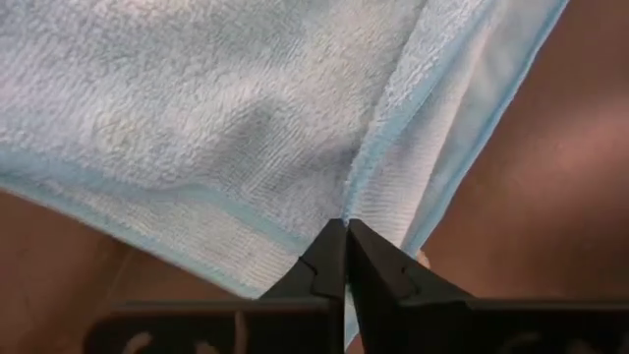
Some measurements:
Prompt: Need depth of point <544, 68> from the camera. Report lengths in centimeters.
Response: 15.0 cm or so.

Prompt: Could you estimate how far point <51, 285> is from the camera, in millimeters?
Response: Maybe 112 mm.

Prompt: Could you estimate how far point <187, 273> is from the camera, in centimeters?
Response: Maybe 12.4 cm.

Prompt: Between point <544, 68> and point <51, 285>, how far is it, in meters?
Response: 0.226 m

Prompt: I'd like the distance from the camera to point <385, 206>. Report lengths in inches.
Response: Point <385, 206> sits about 5.1 in away.

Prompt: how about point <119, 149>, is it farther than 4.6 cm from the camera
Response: yes

